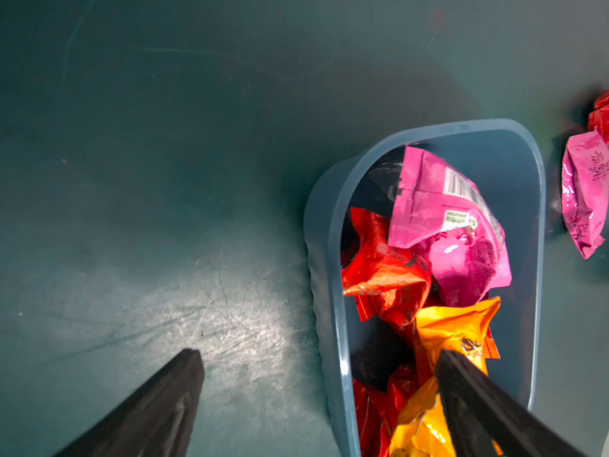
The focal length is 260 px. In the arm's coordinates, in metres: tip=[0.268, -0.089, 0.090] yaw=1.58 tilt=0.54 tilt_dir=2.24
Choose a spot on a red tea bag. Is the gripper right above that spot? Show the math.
Red tea bag: pixel (386, 277)
Where the gripper would land: (269, 288)
Offset right in the image ≈ 0.054 m
Offset up in the image ≈ 0.015 m
Image right, in the arm's axes = (cos(yaw), sin(yaw)) = (cos(1.58), sin(1.58)) = (-0.009, 1.000)
Image up, in the arm's axes = (-sin(yaw), cos(yaw)) = (-1.000, -0.009)
Move = offset right × image right + offset up × image up = 0.054 × (-0.009, 1.000) + 0.015 × (-1.000, -0.009) = (-0.015, 0.054) m
Target = tip + move = (0.268, -0.089) + (-0.015, 0.054) = (0.253, -0.035) m
Distance to move = √((-0.015)² + 0.054²) = 0.056 m
Lined up (within 0.02 m)? 0.056 ≥ 0.02, so no
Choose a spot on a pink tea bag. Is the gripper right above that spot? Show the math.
Pink tea bag: pixel (587, 159)
Where the gripper would land: (269, 288)
Offset right in the image ≈ 0.337 m
Offset up in the image ≈ 0.084 m
Image right, in the arm's axes = (cos(yaw), sin(yaw)) = (cos(1.58), sin(1.58)) = (-0.009, 1.000)
Image up, in the arm's axes = (-sin(yaw), cos(yaw)) = (-1.000, -0.009)
Move = offset right × image right + offset up × image up = 0.337 × (-0.009, 1.000) + 0.084 × (-1.000, -0.009) = (-0.087, 0.336) m
Target = tip + move = (0.268, -0.089) + (-0.087, 0.336) = (0.181, 0.247) m
Distance to move = √((-0.087)² + 0.336²) = 0.347 m
Lined up (within 0.02 m)? 0.347 ≥ 0.02, so no
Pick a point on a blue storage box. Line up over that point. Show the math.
Blue storage box: pixel (490, 149)
Where the gripper would land: (269, 288)
Offset right in the image ≈ 0.139 m
Offset up in the image ≈ 0.083 m
Image right, in the arm's axes = (cos(yaw), sin(yaw)) = (cos(1.58), sin(1.58)) = (-0.009, 1.000)
Image up, in the arm's axes = (-sin(yaw), cos(yaw)) = (-1.000, -0.009)
Move = offset right × image right + offset up × image up = 0.139 × (-0.009, 1.000) + 0.083 × (-1.000, -0.009) = (-0.084, 0.138) m
Target = tip + move = (0.268, -0.089) + (-0.084, 0.138) = (0.184, 0.049) m
Distance to move = √((-0.084)² + 0.138²) = 0.162 m
Lined up before moving (within 0.02 m)? 0.162 ≥ 0.02, so no
